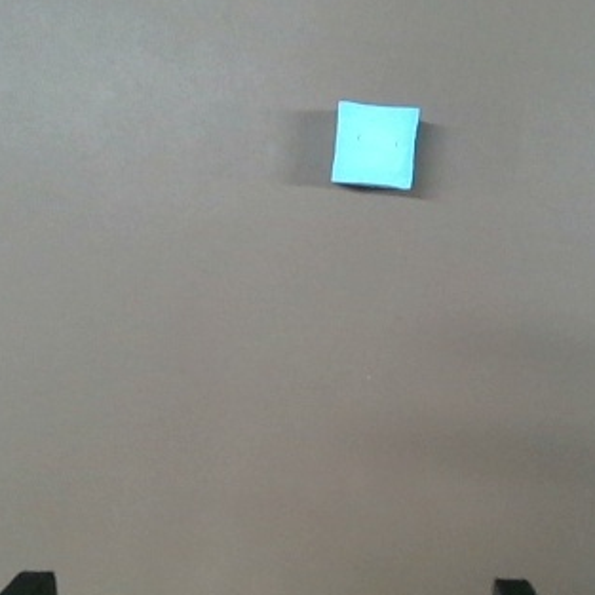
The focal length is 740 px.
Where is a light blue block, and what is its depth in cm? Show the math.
Pixel: (377, 135)
Endpoints: (334, 141), (414, 149)
Span in pixels = √((414 - 334)² + (149 - 141)²) = 80 px
Actual span ≈ 6.0 cm
Depth = focal length × actual span / span in pixels = 740 × 6.0 / 80 = 55.5 cm
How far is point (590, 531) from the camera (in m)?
0.67
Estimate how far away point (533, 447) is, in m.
0.66
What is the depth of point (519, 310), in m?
0.63
